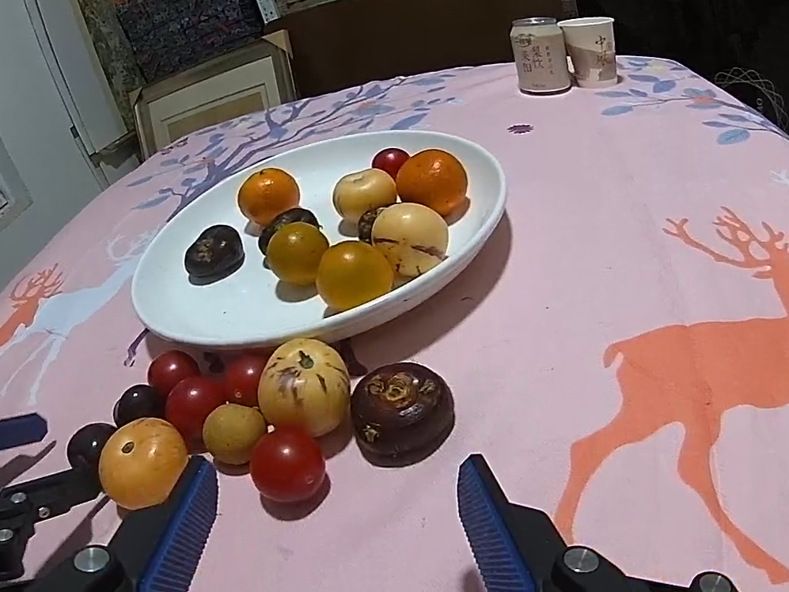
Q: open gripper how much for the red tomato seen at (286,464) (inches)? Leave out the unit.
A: 1.2
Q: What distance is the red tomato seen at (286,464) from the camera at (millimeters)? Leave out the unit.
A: 177
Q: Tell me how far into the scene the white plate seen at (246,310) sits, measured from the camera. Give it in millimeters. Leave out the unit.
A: 292
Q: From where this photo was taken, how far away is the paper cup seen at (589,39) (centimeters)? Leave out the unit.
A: 42.7
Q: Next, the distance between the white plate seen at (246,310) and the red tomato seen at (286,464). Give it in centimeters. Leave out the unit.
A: 13.7
